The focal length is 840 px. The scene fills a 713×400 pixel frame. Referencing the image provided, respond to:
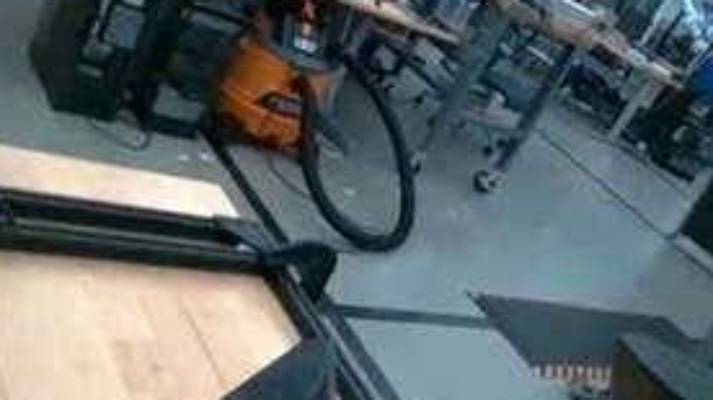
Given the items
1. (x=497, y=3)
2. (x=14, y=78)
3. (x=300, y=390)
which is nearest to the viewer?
(x=300, y=390)

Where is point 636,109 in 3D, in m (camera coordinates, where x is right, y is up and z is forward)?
(1.978, 0.634, 5.850)

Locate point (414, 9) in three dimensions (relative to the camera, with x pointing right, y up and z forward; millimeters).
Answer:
(284, 918, 4063)

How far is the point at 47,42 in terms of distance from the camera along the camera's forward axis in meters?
3.108

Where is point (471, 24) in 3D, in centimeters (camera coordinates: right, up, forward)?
(56.7, 85.7, 411.6)

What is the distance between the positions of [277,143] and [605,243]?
216.4 cm

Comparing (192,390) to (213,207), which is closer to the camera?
(192,390)

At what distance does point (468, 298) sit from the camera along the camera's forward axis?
3.238 m

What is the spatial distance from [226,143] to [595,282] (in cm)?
193.0

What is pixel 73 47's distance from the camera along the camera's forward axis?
9.752 ft

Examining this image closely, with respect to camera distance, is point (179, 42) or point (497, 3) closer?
point (179, 42)

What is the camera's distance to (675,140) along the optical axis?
18.946 feet

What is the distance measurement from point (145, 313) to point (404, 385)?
1.837m

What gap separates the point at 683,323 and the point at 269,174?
2260mm

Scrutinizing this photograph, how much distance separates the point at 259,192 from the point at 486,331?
98.3cm

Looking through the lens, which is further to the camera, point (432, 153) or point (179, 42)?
point (432, 153)

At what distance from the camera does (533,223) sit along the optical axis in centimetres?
441.0

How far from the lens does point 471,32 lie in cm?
409.0

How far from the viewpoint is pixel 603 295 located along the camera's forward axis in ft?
12.873

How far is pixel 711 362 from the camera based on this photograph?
2.795 metres

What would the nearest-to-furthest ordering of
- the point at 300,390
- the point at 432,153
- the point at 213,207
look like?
1. the point at 300,390
2. the point at 213,207
3. the point at 432,153

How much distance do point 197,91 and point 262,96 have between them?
0.256 meters

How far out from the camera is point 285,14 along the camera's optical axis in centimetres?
348.0
